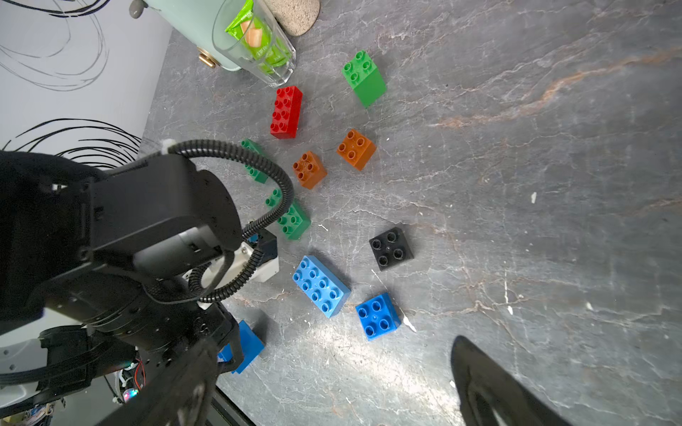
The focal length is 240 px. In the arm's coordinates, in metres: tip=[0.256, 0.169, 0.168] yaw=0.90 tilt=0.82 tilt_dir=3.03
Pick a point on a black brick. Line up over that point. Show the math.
Black brick: pixel (391, 249)
Going straight down, the gripper lands at: (416, 299)
Offset right in the image ≈ -0.018 m
Offset up in the image ≈ 0.045 m
Image right, in the arm's axes = (cos(yaw), sin(yaw)) = (cos(0.90), sin(0.90)) = (0.622, 0.783)
Image up, in the arm's axes = (-sin(yaw), cos(yaw)) = (-0.783, 0.622)
Move = offset right × image right + offset up × image up = -0.018 × (0.622, 0.783) + 0.045 × (-0.783, 0.622) = (-0.046, 0.014) m
Goal = tip + move = (0.256, 0.169) + (-0.046, 0.014) = (0.210, 0.183) m
Distance to move = √((-0.046)² + 0.014²) = 0.048 m
Lined up before moving (within 0.02 m)? 0.048 ≥ 0.02, so no
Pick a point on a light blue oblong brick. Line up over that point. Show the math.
Light blue oblong brick: pixel (320, 286)
Going straight down, the gripper lands at: (416, 299)
Offset right in the image ≈ -0.096 m
Offset up in the image ≈ 0.009 m
Image right, in the arm's axes = (cos(yaw), sin(yaw)) = (cos(0.90), sin(0.90)) = (0.622, 0.783)
Image up, in the arm's axes = (-sin(yaw), cos(yaw)) = (-0.783, 0.622)
Move = offset right × image right + offset up × image up = -0.096 × (0.622, 0.783) + 0.009 × (-0.783, 0.622) = (-0.067, -0.070) m
Goal = tip + move = (0.256, 0.169) + (-0.067, -0.070) = (0.189, 0.099) m
Distance to move = √((-0.067)² + (-0.070)²) = 0.097 m
Lined up before moving (within 0.02 m)? 0.097 ≥ 0.02, so no
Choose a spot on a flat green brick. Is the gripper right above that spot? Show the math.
Flat green brick: pixel (293, 220)
Going straight down, the gripper lands at: (416, 299)
Offset right in the image ≈ -0.139 m
Offset up in the image ≈ 0.080 m
Image right, in the arm's axes = (cos(yaw), sin(yaw)) = (cos(0.90), sin(0.90)) = (0.622, 0.783)
Image up, in the arm's axes = (-sin(yaw), cos(yaw)) = (-0.783, 0.622)
Move = offset right × image right + offset up × image up = -0.139 × (0.622, 0.783) + 0.080 × (-0.783, 0.622) = (-0.149, -0.059) m
Goal = tip + move = (0.256, 0.169) + (-0.149, -0.059) = (0.107, 0.110) m
Distance to move = √((-0.149)² + (-0.059)²) = 0.160 m
Lined up (within 0.02 m)? 0.160 ≥ 0.02, so no
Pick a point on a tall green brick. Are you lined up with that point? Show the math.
Tall green brick: pixel (363, 78)
Going straight down, the gripper lands at: (416, 299)
Offset right in the image ≈ -0.035 m
Offset up in the image ≈ 0.213 m
Image right, in the arm's axes = (cos(yaw), sin(yaw)) = (cos(0.90), sin(0.90)) = (0.622, 0.783)
Image up, in the arm's axes = (-sin(yaw), cos(yaw)) = (-0.783, 0.622)
Move = offset right × image right + offset up × image up = -0.035 × (0.622, 0.783) + 0.213 × (-0.783, 0.622) = (-0.189, 0.105) m
Goal = tip + move = (0.256, 0.169) + (-0.189, 0.105) = (0.067, 0.274) m
Distance to move = √((-0.189)² + 0.105²) = 0.216 m
Lined up (within 0.02 m)? 0.216 ≥ 0.02, so no
